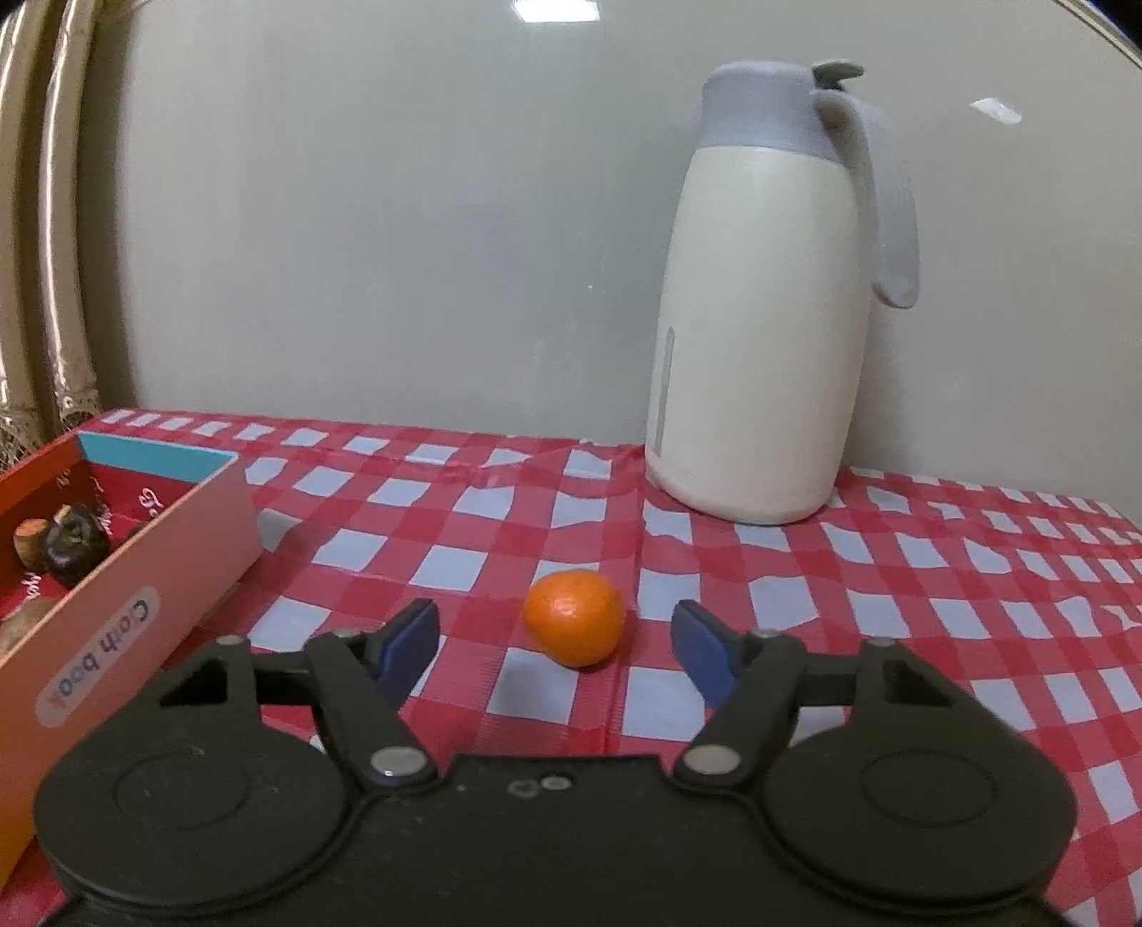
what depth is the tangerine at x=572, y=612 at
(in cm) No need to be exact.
19
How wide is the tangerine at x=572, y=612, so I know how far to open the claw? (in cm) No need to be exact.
3
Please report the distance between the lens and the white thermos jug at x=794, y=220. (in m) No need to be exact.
0.22
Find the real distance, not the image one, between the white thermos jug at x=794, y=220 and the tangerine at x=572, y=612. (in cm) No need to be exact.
21
